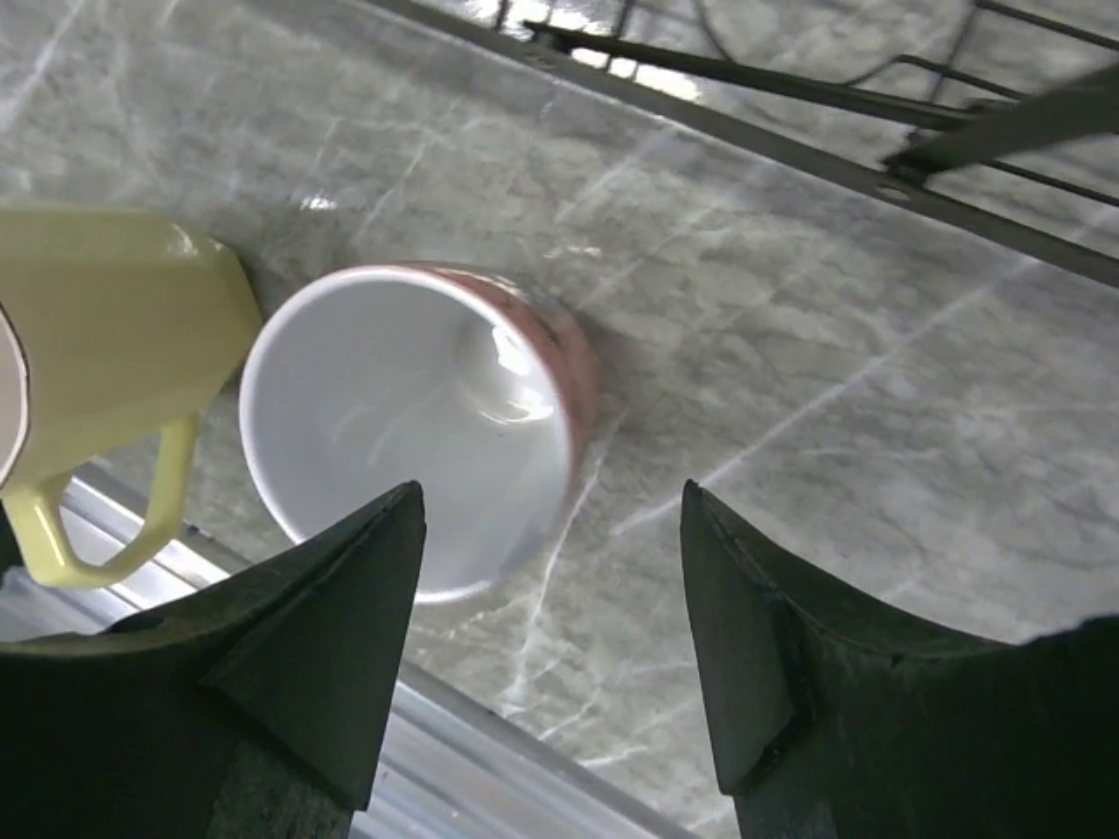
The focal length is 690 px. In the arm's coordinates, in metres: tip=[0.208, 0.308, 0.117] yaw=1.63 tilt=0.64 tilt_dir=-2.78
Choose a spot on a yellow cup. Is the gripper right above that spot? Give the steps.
Yellow cup: at (130, 315)
Going straight down, the gripper lands at: (554, 492)
Offset right in the picture ≈ -0.132 m
Offset up in the picture ≈ 0.034 m
Picture right, in the arm's axes = (cos(yaw), sin(yaw)) = (cos(1.63), sin(1.63)) = (-0.059, 0.998)
Picture up, in the arm's axes = (-sin(yaw), cos(yaw)) = (-0.998, -0.059)
Move = offset right * picture right + offset up * picture up = -0.132 * (-0.059, 0.998) + 0.034 * (-0.998, -0.059) = (-0.026, -0.134) m
Target = tip + move = (0.208, 0.308) + (-0.026, -0.134) = (0.182, 0.174) m
Distance to move = sqrt((-0.026)^2 + (-0.134)^2) = 0.136 m
Lined up (within 0.02 m)? 0.136 >= 0.02, so no
